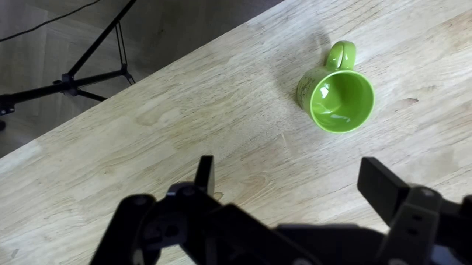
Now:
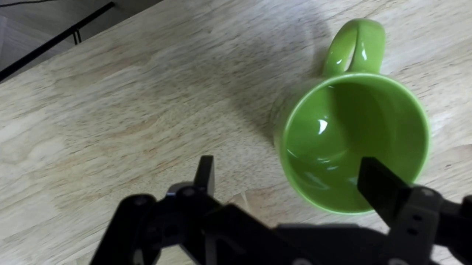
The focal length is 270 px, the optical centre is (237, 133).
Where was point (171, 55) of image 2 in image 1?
[240, 57]
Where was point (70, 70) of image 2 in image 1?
[183, 69]
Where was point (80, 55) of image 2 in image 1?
[188, 60]
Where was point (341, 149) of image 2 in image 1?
[337, 105]
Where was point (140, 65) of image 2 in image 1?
[223, 64]
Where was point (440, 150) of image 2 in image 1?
[391, 102]
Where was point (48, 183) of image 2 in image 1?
[169, 135]
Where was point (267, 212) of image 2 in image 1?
[296, 143]
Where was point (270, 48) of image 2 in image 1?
[297, 51]
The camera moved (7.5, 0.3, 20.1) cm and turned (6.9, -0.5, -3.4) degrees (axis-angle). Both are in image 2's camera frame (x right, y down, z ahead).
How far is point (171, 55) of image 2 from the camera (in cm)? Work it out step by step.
In image 1: (240, 57)
Lens distortion: small
With the camera's turn undone = (240, 57) rotated by (-6.9, 0.5, 3.4) degrees = (246, 91)
Disparity in x = 246 - 171 = 75 px
Pixels from centre = 246 - 237 = 9 px
Depth = (focal length * move right - pixels from centre * move ahead) / disparity = (270 * 7.5 - 9 * 20.1) / 75 = (2025 - 180.9) / 75 = 1844.1 / 75 = 24.6 cm
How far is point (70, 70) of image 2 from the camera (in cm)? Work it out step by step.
In image 1: (183, 69)
Lens distortion: small
With the camera's turn undone = (183, 69) rotated by (-6.9, 0.5, 3.4) degrees = (189, 100)
Disparity in x = 189 - 70 = 119 px
Pixels from centre = 189 - 237 = -48 px
Depth = (focal length * move right - pixels from centre * move ahead) / disparity = (270 * 7.5 - (-48) * 20.1) / 119 = (2025 - (-964.8)) / 119 = 2989.8 / 119 = 25.1 cm
